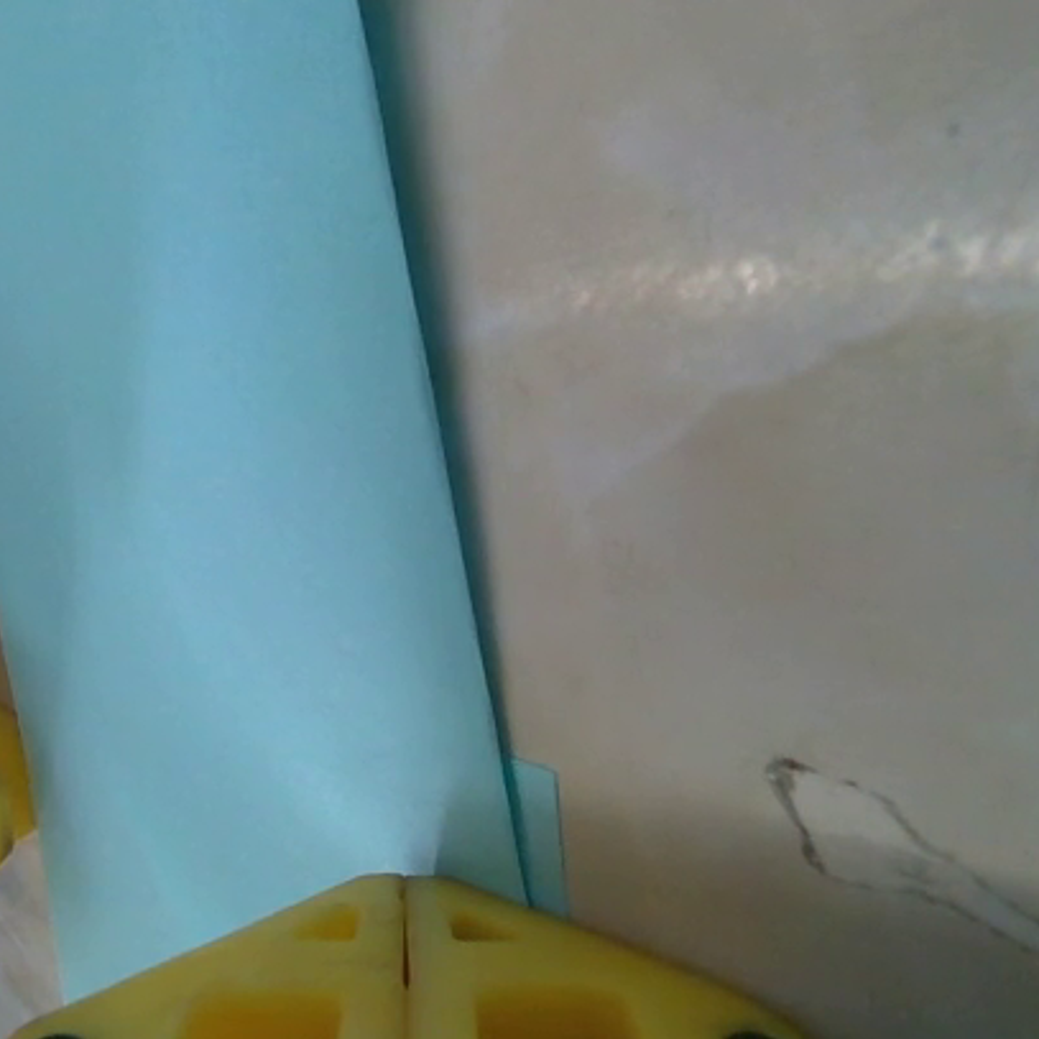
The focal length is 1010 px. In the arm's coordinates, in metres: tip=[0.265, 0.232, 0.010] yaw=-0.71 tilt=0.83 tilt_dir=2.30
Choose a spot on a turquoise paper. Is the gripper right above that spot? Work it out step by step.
Turquoise paper: pixel (116, 123)
Where the gripper would land: (418, 919)
Error right in the picture ≈ -0.041 m
Error up in the picture ≈ 0.070 m
Picture right, in the arm's axes = (cos(yaw), sin(yaw)) = (cos(-0.71), sin(-0.71)) = (0.758, -0.652)
Picture up, in the arm's axes = (-sin(yaw), cos(yaw)) = (0.652, 0.758)
Move = error right * picture right + error up * picture up = -0.041 * (0.758, -0.652) + 0.070 * (0.652, 0.758) = (0.015, 0.080) m
Goal = tip + move = (0.265, 0.232) + (0.015, 0.080) = (0.280, 0.312) m
Length of the move = sqrt(0.015^2 + 0.080^2) = 0.081 m
Lined up (within 0.02 m)? 0.081 >= 0.02, so no
